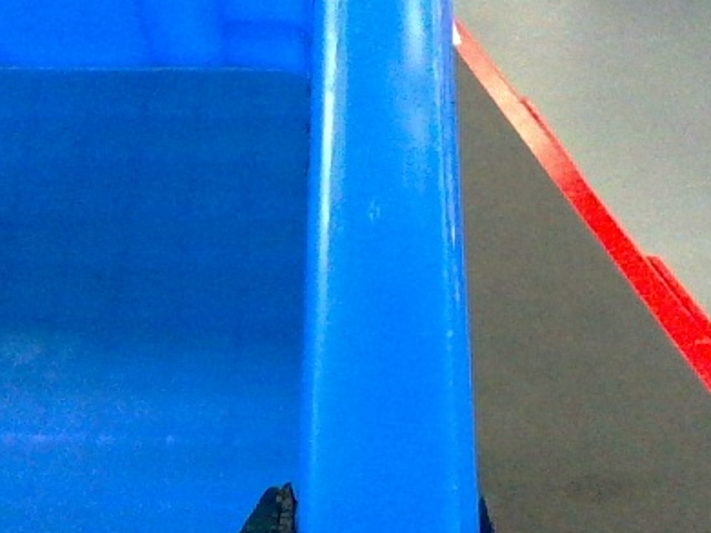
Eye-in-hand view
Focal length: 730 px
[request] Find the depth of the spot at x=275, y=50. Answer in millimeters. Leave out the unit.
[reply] 251
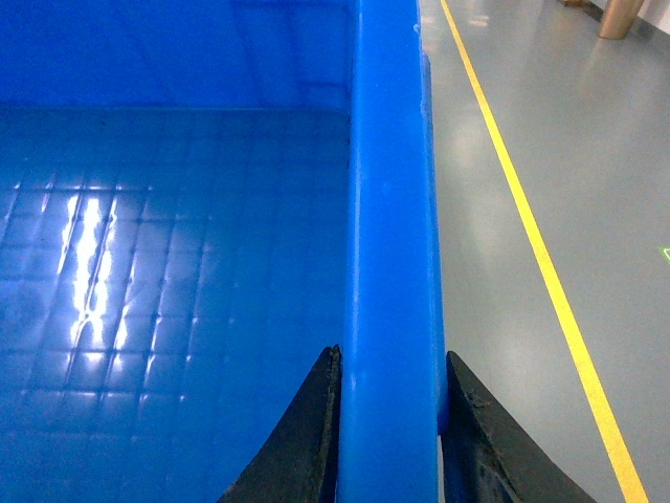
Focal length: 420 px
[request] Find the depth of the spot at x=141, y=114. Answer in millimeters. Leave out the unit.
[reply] 287
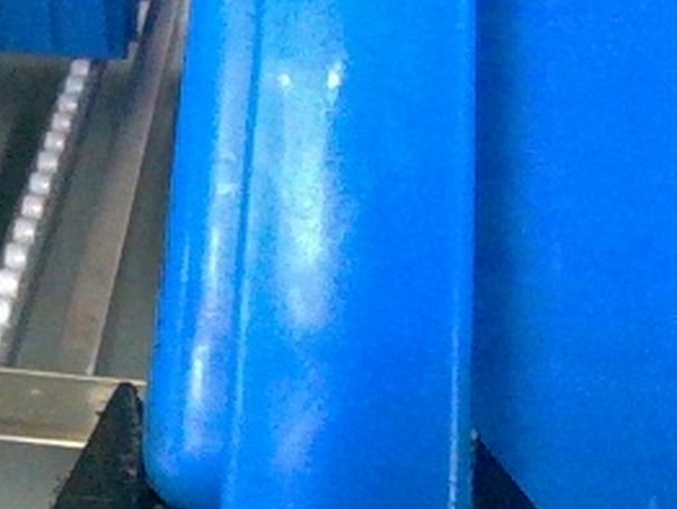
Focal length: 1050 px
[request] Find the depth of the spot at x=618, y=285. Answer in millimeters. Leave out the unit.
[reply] 232
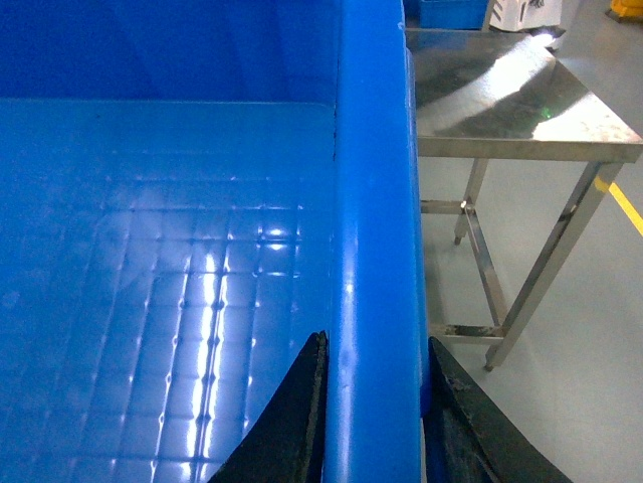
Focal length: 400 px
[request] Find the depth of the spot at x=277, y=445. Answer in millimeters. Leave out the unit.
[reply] 62
